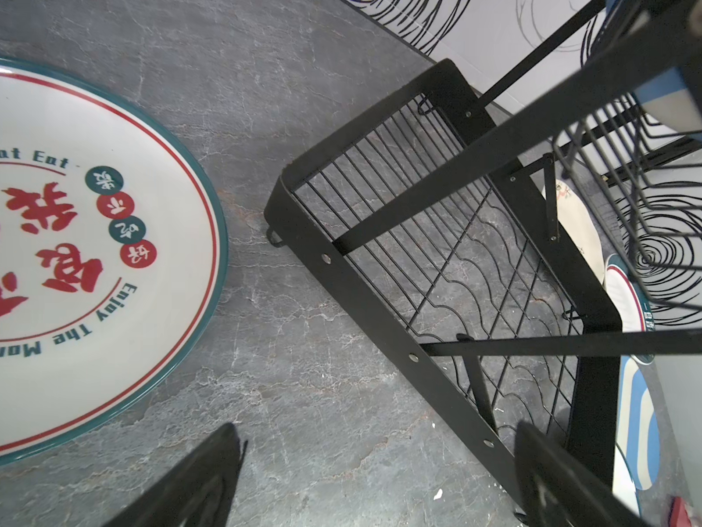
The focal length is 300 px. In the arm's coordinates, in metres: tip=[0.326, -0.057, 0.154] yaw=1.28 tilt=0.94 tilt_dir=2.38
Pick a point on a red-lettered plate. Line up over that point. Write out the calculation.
Red-lettered plate: pixel (93, 233)
Where the gripper would land: (267, 405)
Gap right in the picture ≈ -0.115 m
Gap up in the picture ≈ 0.097 m
Picture right, in the arm's axes = (cos(yaw), sin(yaw)) = (cos(1.28), sin(1.28)) = (0.287, 0.958)
Picture up, in the arm's axes = (-sin(yaw), cos(yaw)) = (-0.958, 0.287)
Move = gap right · picture right + gap up · picture up = -0.115 · (0.287, 0.958) + 0.097 · (-0.958, 0.287) = (-0.126, -0.082) m
New position = tip + move = (0.326, -0.057) + (-0.126, -0.082) = (0.200, -0.139) m
Length of the move = √((-0.126)² + (-0.082)²) = 0.150 m
Lined up before the move (within 0.02 m)? 0.150 ≥ 0.02, so no
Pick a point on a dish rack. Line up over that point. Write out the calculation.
Dish rack: pixel (412, 213)
Where the gripper would land: (267, 405)
Gap right in the picture ≈ 0.021 m
Gap up in the picture ≈ 0.084 m
Picture right, in the arm's axes = (cos(yaw), sin(yaw)) = (cos(1.28), sin(1.28)) = (0.287, 0.958)
Picture up, in the arm's axes = (-sin(yaw), cos(yaw)) = (-0.958, 0.287)
Move = gap right · picture right + gap up · picture up = 0.021 · (0.287, 0.958) + 0.084 · (-0.958, 0.287) = (-0.074, 0.044) m
New position = tip + move = (0.326, -0.057) + (-0.074, 0.044) = (0.252, -0.013) m
Length of the move = √((-0.074)² + 0.044²) = 0.086 m
Lined up before the move (within 0.02 m)? 0.086 ≥ 0.02, so no
